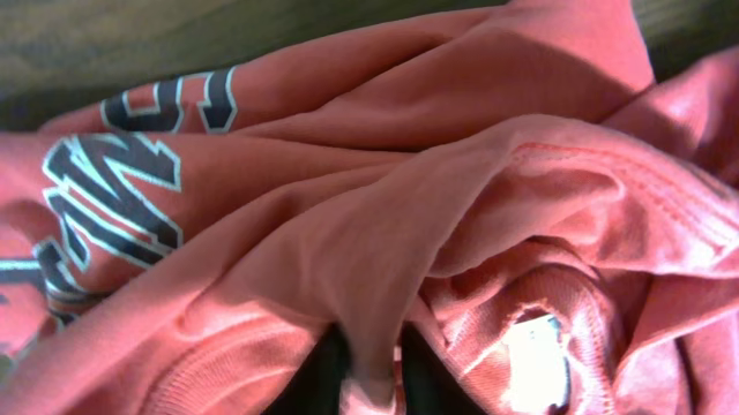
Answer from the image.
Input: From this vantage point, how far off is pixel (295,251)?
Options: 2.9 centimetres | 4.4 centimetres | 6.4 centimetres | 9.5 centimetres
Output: 9.5 centimetres
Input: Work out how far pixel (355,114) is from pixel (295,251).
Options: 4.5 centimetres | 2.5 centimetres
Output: 4.5 centimetres
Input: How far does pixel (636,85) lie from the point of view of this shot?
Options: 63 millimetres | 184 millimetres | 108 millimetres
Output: 108 millimetres
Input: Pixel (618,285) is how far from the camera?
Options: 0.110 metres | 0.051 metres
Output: 0.110 metres
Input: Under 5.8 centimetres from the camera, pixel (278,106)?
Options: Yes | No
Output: No
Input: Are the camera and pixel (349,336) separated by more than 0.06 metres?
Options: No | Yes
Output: Yes
